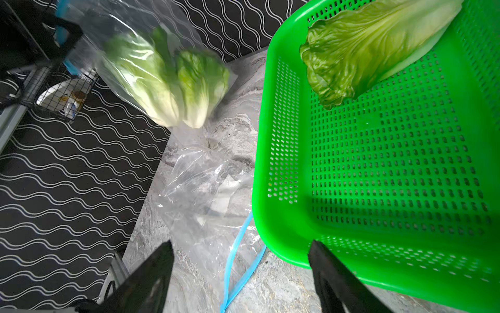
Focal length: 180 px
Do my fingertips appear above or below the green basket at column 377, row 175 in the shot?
The fingertips appear below the green basket at column 377, row 175 in the shot.
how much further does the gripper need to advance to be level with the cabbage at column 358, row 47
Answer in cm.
The cabbage at column 358, row 47: 18 cm.
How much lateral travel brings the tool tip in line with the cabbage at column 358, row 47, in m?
0.14 m right to line up with the cabbage at column 358, row 47.
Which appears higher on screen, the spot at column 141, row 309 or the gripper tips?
The gripper tips are higher in the image.
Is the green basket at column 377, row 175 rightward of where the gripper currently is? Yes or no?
yes
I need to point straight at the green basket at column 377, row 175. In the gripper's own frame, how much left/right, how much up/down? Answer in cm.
Aligning the claw with the green basket at column 377, row 175 in the end effector's frame takes 17 cm right and 4 cm down.
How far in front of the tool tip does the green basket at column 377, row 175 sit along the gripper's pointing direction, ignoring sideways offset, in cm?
13 cm from the fingertips.
